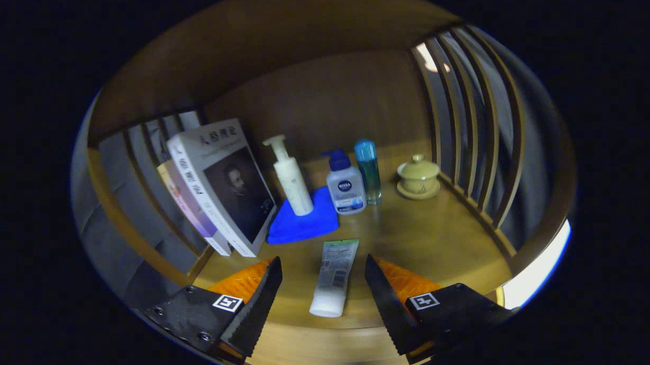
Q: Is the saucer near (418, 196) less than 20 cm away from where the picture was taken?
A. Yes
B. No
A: B
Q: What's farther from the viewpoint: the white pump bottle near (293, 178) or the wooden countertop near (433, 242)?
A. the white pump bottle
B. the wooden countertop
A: A
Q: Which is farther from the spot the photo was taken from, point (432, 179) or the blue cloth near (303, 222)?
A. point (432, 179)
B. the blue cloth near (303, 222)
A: B
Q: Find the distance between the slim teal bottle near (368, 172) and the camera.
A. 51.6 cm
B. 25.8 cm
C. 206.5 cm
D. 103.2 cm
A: B
